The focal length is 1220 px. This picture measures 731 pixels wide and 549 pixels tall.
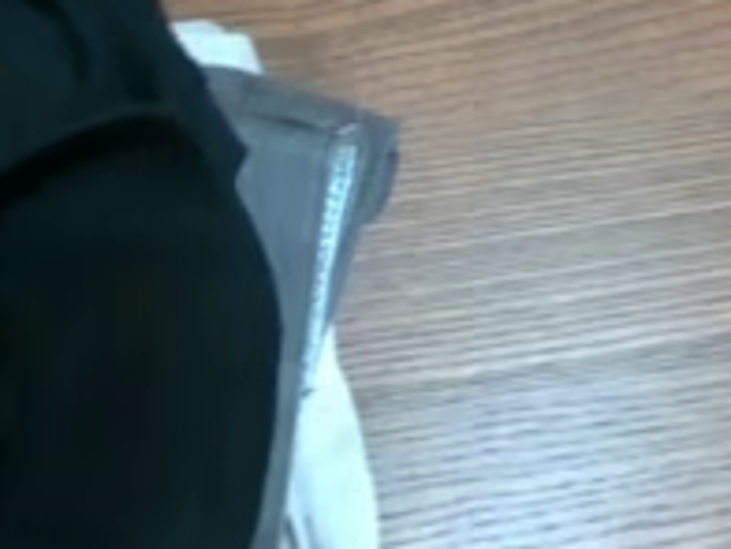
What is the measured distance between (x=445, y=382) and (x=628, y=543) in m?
0.07

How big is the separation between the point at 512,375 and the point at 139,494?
0.697 ft

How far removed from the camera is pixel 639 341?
393 millimetres

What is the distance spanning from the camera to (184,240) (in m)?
0.21

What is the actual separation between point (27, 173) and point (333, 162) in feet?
0.35

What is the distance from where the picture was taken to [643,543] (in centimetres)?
37.8

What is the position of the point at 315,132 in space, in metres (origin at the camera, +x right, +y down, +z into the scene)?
(-0.011, -0.034, 0.289)

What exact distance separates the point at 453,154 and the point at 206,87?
140mm

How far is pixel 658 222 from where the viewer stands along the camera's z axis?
1.323 ft

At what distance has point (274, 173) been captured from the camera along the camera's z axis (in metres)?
0.29

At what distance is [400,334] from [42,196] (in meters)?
0.20

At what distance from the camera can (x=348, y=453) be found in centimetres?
34.6

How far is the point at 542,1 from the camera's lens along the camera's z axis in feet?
1.37

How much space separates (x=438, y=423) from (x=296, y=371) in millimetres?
106

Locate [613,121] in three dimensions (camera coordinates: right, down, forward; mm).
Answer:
(86, -53, 410)

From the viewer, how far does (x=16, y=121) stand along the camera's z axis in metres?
0.19

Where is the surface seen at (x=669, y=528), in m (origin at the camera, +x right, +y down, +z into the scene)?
(0.096, 0.079, 0.381)

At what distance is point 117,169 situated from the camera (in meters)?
0.20
